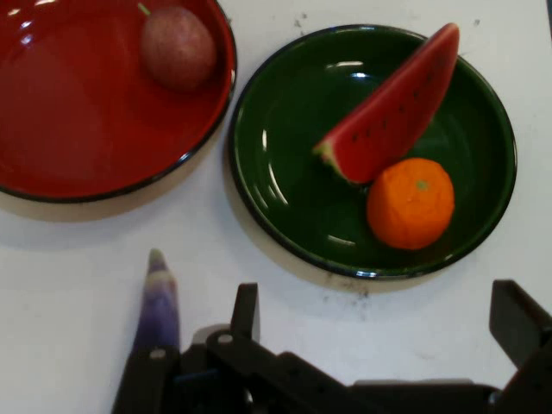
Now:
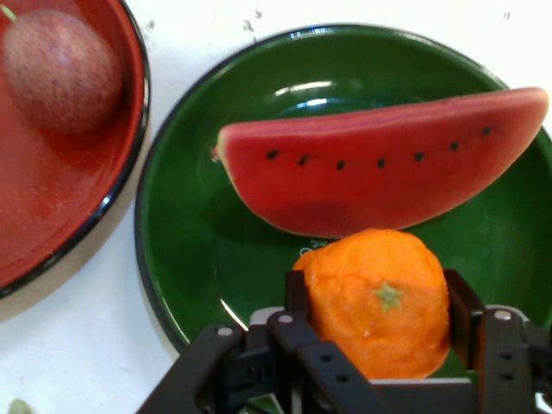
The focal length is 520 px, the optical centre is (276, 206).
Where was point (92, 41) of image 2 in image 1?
[202, 28]
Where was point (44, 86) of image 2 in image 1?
[174, 55]
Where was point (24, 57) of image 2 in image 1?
[162, 36]
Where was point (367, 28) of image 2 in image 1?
[381, 28]
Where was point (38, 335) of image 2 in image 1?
[161, 217]
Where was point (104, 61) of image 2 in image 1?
[209, 42]
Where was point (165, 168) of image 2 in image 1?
[246, 113]
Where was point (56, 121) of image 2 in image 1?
[176, 79]
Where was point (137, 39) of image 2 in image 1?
[228, 29]
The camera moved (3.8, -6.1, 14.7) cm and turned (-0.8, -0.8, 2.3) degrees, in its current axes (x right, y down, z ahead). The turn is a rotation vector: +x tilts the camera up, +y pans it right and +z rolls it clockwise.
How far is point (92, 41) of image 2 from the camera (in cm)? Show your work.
In image 1: (202, 28)
Lens distortion: small
With the camera's turn undone = (202, 28) rotated by (0.8, 0.8, -2.3) degrees = (202, 23)
Parallax in x = 202 − 92 = 110 px
Pixels from centre = 202 − 276 = -74 px
Depth = (focal length × move right − pixels from centre × move ahead) / parallax = (520 × 3.8 − (-74) × 14.7) / 110 = (1976 − (-1087.8)) / 110 = 3063.8 / 110 = 27.9 cm
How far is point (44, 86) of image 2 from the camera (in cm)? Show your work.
In image 1: (174, 55)
Lens distortion: small
With the camera's turn undone = (174, 55) rotated by (0.8, 0.8, -2.3) degrees = (175, 52)
Parallax in x = 175 − 44 = 131 px
Pixels from centre = 175 − 276 = -101 px
Depth = (focal length × move right − pixels from centre × move ahead) / parallax = (520 × 3.8 − (-101) × 14.7) / 131 = (1976 − (-1484.7)) / 131 = 3460.7 / 131 = 26.4 cm
